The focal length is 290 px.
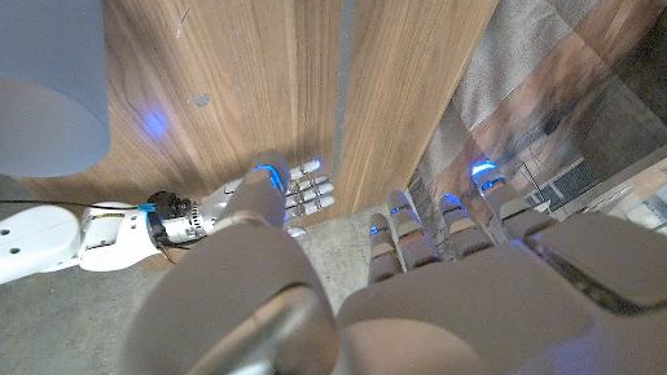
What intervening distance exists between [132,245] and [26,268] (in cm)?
10.4

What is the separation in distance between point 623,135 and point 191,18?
54.2 centimetres

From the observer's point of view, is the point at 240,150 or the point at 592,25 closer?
the point at 592,25

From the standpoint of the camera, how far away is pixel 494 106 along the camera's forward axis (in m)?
0.514

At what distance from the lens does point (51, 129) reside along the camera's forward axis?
20.5cm

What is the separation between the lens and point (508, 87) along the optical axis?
0.480 metres

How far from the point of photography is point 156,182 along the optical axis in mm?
518

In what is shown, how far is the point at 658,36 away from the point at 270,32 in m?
0.447

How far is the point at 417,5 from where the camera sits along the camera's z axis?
0.408 meters

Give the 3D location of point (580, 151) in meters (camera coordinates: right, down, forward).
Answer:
(0.366, -0.048, 0.396)

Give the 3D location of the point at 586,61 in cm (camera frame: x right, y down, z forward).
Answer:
(34.5, -15.8, 36.7)

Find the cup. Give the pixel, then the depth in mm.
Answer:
(18, 67), 178 mm

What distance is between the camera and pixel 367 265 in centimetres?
80.7

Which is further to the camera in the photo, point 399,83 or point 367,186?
point 367,186

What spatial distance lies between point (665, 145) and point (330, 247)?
26.81 inches

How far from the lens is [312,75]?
1.458ft

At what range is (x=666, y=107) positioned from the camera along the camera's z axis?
298 mm
